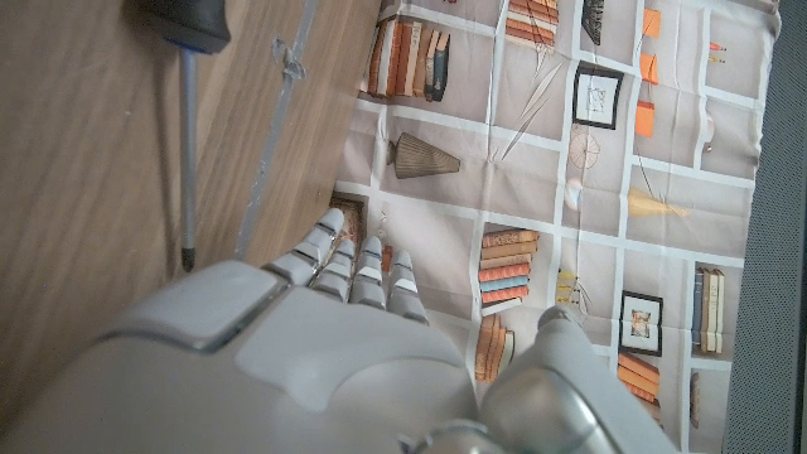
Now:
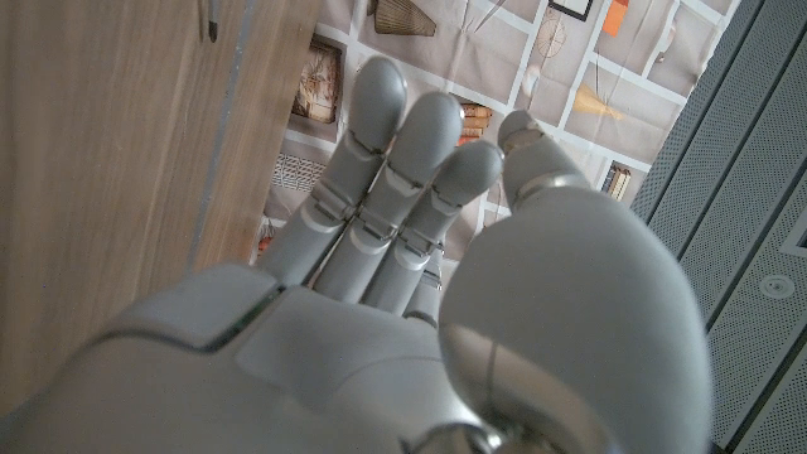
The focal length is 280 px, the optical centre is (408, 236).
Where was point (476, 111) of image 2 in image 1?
[519, 236]
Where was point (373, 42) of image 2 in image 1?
[396, 188]
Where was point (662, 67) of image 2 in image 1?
[714, 156]
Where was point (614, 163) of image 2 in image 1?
[699, 264]
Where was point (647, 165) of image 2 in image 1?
[739, 260]
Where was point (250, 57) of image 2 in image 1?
[257, 250]
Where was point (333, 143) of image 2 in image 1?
hidden
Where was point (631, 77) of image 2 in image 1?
[683, 171]
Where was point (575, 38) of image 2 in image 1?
[610, 146]
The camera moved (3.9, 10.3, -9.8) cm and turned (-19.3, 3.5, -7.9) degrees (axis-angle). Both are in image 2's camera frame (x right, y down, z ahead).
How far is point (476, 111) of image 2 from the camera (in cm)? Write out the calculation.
In image 1: (519, 236)
Lens distortion: small, but non-square pixels can throw off triangulation
Depth ≈ 60.7 cm
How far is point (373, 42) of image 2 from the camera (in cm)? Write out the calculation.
In image 1: (396, 188)
Lens distortion: small, but non-square pixels can throw off triangulation
Depth ≈ 54.8 cm
